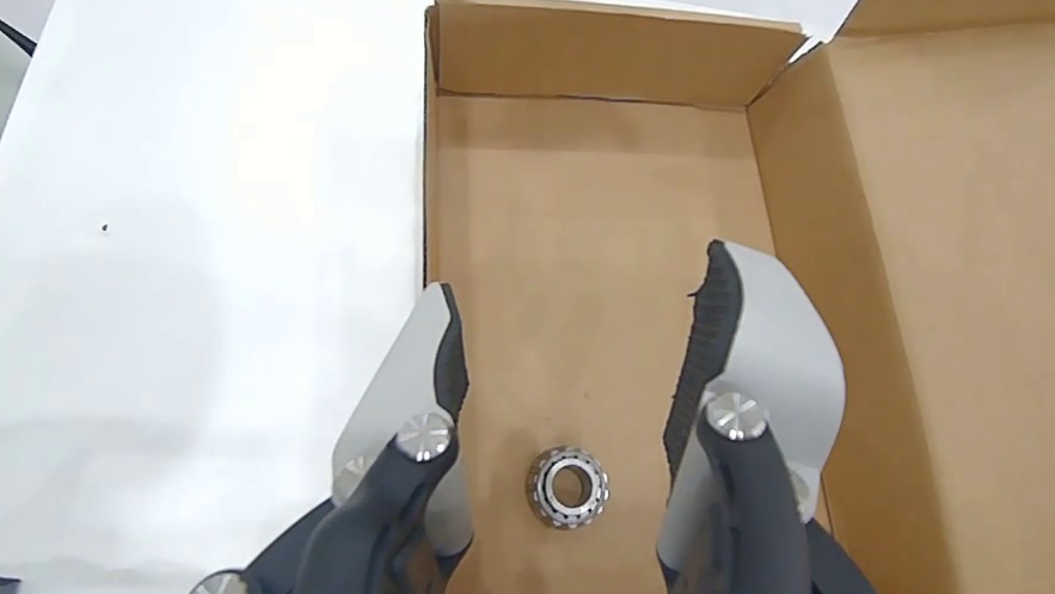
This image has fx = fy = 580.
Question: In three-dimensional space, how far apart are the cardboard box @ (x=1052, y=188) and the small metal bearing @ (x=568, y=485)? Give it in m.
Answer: About 0.282 metres.

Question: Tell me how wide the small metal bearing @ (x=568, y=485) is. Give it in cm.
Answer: About 3.6 centimetres.

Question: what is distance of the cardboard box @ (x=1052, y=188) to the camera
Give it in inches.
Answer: About 10.7 inches.

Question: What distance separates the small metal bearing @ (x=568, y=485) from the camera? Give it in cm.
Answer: About 27.4 centimetres.

